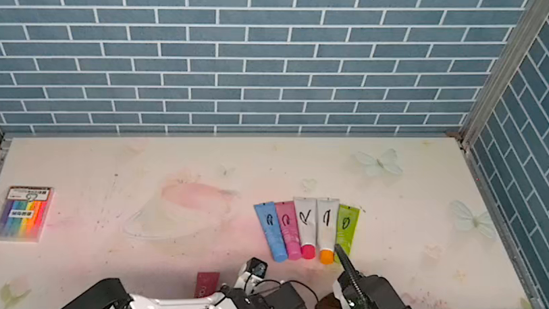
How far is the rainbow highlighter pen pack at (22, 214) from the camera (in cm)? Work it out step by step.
Edges: (15, 241), (29, 186)
Physical span ≈ 12.5 cm
Span in pixels = √((29 - 15)² + (241 - 186)²) = 57 px
Focal length ≈ 500 px
Distance from the camera = focal length · physical span / span in pixels = 500 · 12.5 / 57 = 109.6 cm
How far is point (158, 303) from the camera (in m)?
0.553
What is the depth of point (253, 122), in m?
1.247
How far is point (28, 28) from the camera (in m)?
1.037
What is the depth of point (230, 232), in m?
1.055
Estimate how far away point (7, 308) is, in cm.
94.7
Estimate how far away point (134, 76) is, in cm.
113.9
